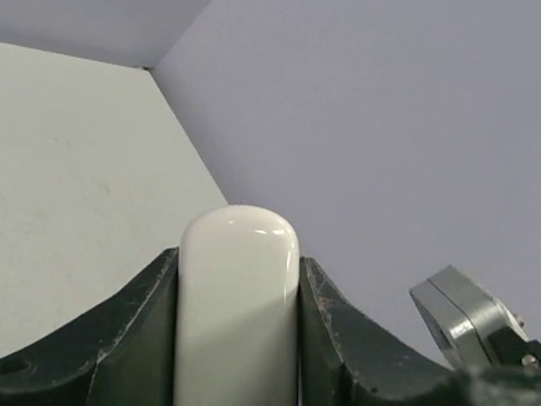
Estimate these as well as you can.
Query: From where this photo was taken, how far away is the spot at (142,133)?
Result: ~83.7 centimetres
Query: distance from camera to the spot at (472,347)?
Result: ~20.4 centimetres
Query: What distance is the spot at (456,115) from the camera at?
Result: ~74.0 centimetres
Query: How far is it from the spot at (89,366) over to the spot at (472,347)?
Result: ~16.8 centimetres
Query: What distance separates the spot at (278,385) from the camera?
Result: ~11.6 centimetres
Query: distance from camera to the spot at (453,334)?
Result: ~20.3 centimetres
